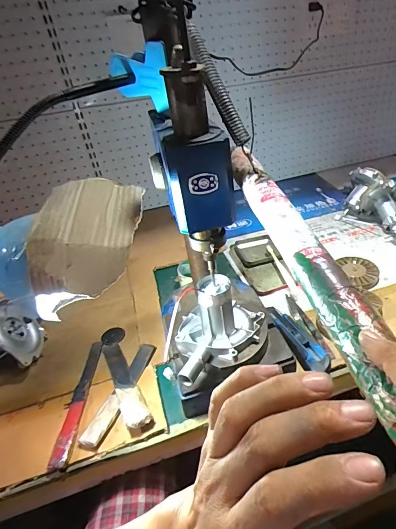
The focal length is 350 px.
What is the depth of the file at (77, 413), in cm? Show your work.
Opposite edges: (101, 341), (54, 471)
Physical size ≈ 23.1 cm
Apparent size = √((101 − 54)² + (471 − 341)²) = 138 px
Depth = focal length × physical size / apparent size = 350 × 23.1 / 138 = 58.6 cm
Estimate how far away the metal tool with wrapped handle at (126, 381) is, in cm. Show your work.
Opposite edges: (108, 329), (140, 429)
Physical size ≈ 18.7 cm
Apparent size = √((140 − 108)² + (429 − 329)²) = 105 px
Depth = focal length × physical size / apparent size = 350 × 18.7 / 105 = 62.3 cm
